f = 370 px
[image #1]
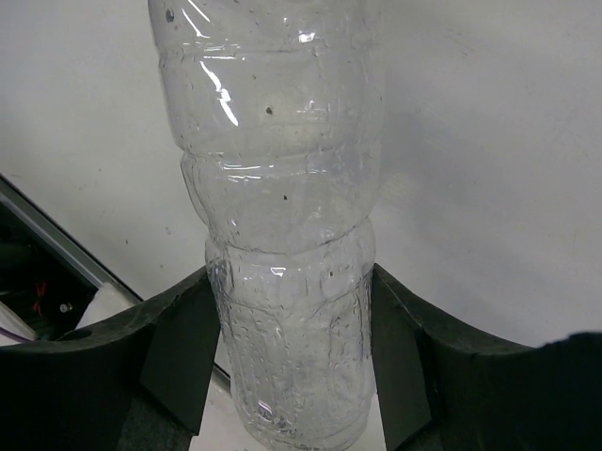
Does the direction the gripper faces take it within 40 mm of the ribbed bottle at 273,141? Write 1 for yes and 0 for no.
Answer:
0
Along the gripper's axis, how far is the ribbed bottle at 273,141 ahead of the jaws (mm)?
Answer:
~12 mm
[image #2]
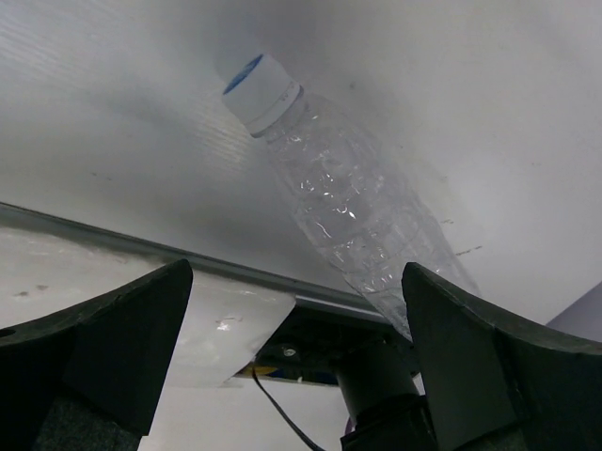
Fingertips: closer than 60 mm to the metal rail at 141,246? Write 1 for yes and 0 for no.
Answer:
0
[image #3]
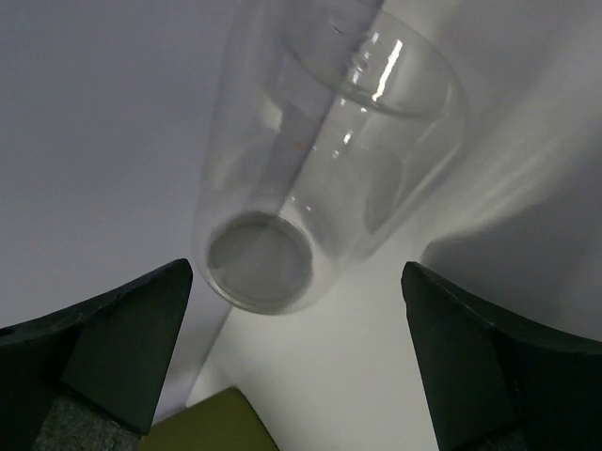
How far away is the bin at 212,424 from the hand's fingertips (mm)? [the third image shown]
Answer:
~308 mm
